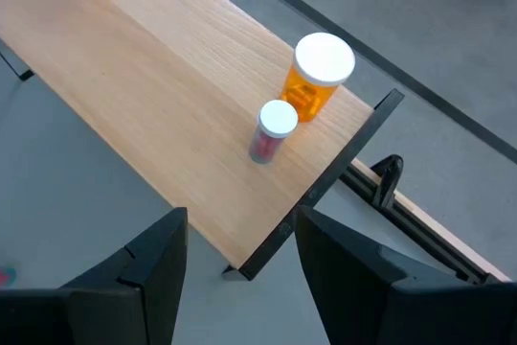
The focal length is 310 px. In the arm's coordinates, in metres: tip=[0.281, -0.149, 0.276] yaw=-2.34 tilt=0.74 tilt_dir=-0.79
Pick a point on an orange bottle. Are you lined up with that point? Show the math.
Orange bottle: at (319, 74)
Going straight down, the gripper lands at: (229, 262)
Gap right in the picture ≈ 0.062 m
Gap up in the picture ≈ 0.123 m
Picture right, in the arm's axes = (cos(yaw), sin(yaw)) = (cos(-2.34), sin(-2.34)) = (-0.696, -0.718)
Picture up, in the arm's axes = (-sin(yaw), cos(yaw)) = (0.718, -0.696)
Move = gap right · picture right + gap up · picture up = 0.062 · (-0.696, -0.718) + 0.123 · (0.718, -0.696) = (0.045, -0.130) m
Target = tip + move = (0.281, -0.149) + (0.045, -0.130) = (0.326, -0.279) m
Distance to move = √(0.045² + (-0.130)²) = 0.138 m
Lined up (within 0.02 m)? 0.138 ≥ 0.02, so no
